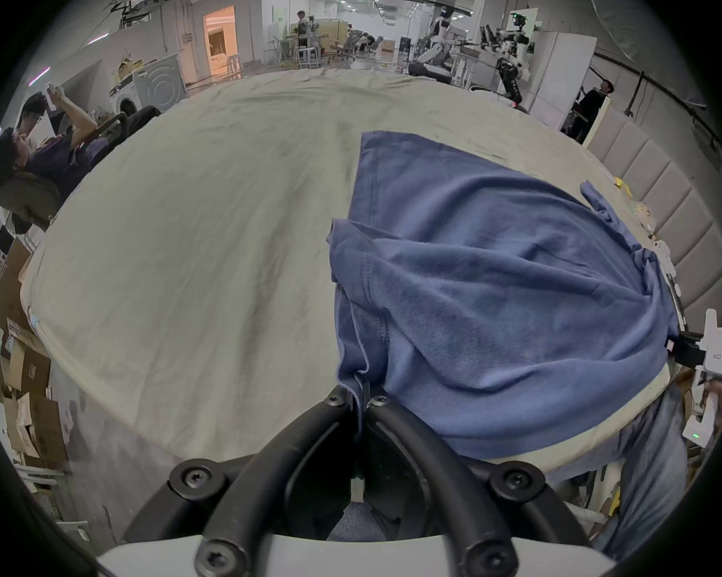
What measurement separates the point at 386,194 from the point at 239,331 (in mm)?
159

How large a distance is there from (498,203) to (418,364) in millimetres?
185

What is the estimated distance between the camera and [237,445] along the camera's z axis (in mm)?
90

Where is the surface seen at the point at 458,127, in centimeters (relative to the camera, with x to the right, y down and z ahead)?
(17.6, -28.7, 31.4)

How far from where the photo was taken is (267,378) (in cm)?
11.0

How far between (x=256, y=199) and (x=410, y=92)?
1.770ft

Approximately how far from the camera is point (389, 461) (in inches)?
2.67

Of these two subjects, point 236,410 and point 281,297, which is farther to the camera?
point 281,297

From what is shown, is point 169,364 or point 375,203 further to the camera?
point 375,203

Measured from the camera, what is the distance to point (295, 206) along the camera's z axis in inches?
6.84

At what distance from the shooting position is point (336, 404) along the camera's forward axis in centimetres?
8.5

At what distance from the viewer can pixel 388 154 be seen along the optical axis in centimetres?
22.3

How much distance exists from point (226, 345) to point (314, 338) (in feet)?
0.178

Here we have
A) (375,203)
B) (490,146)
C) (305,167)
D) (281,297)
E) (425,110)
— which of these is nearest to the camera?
(281,297)

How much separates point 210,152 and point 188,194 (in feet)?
0.320

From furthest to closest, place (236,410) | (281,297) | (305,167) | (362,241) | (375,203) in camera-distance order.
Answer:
(305,167), (375,203), (362,241), (281,297), (236,410)

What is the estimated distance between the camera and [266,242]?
154mm

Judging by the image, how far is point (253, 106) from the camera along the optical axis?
1.058 ft

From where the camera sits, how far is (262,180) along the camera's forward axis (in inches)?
7.55

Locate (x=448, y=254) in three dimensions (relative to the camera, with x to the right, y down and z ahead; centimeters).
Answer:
(6.2, -2.4, 15.4)

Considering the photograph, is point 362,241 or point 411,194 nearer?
point 362,241

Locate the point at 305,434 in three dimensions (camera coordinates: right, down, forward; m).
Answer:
(-0.018, 0.049, 0.065)

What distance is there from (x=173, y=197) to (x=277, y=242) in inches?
6.38
